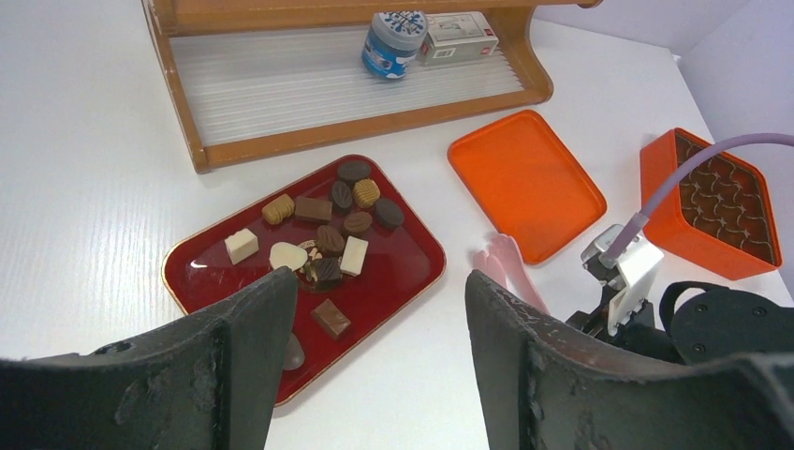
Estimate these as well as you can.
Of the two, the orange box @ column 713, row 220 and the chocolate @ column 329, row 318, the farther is the orange box.
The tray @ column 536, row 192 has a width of 188 millimetres.
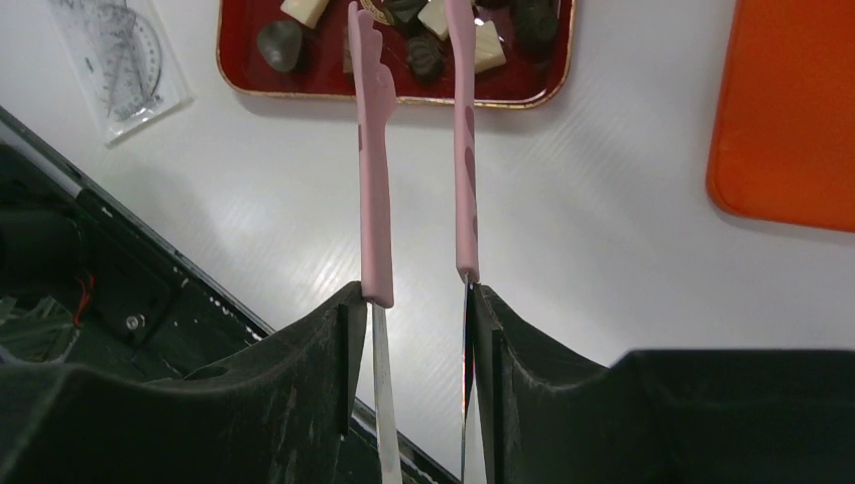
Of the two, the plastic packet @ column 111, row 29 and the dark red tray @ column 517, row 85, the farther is the plastic packet.
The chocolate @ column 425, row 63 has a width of 22 millimetres.
